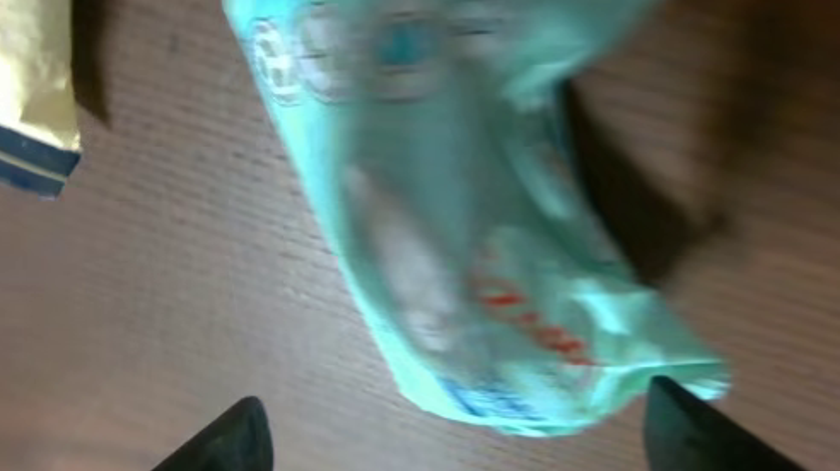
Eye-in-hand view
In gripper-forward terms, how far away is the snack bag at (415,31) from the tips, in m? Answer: Still 0.011 m.
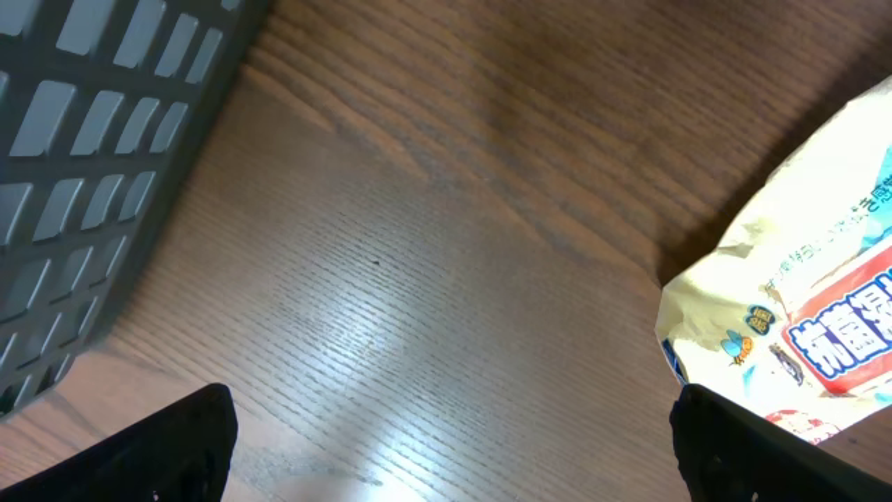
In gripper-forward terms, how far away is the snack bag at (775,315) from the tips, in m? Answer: Still 0.117 m.
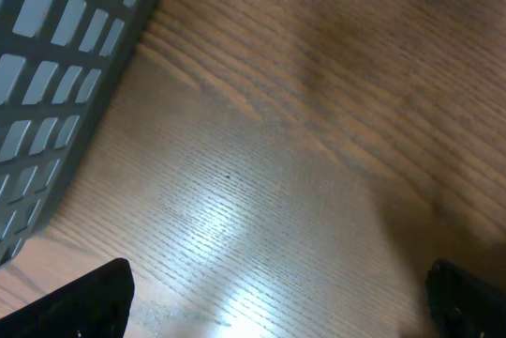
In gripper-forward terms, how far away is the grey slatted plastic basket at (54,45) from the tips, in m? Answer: Still 0.094 m.
